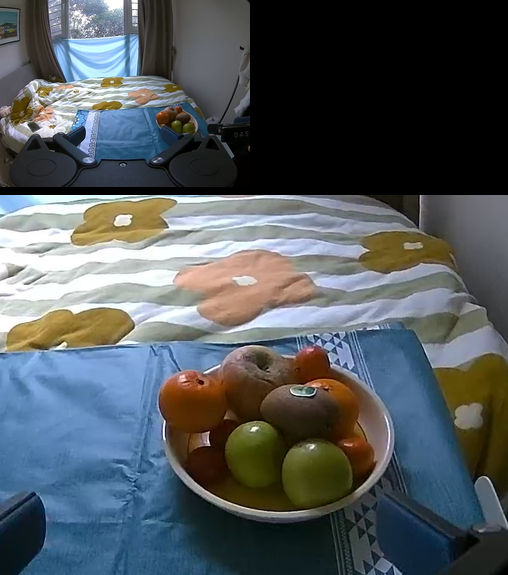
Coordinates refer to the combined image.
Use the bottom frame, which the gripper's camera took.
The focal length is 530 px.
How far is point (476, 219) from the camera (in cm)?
121.9
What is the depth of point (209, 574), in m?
0.377
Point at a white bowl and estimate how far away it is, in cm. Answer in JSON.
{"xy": [380, 426], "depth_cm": 45.4}
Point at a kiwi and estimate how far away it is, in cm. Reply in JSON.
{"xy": [299, 410], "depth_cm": 41.2}
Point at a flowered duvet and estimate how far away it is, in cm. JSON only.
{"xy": [129, 270], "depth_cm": 116.5}
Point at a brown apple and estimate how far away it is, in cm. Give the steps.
Pixel: (255, 378)
Edges: (227, 404), (278, 352)
Size in the image = sqrt((278 - 227)**2 + (404 - 352)**2) = 73 px
Actual size ~ 6.9 cm
Distance = focal length * actual size / size in the image = 530 * 6.9 / 73 = 50.1 cm
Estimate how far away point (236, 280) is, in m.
1.100
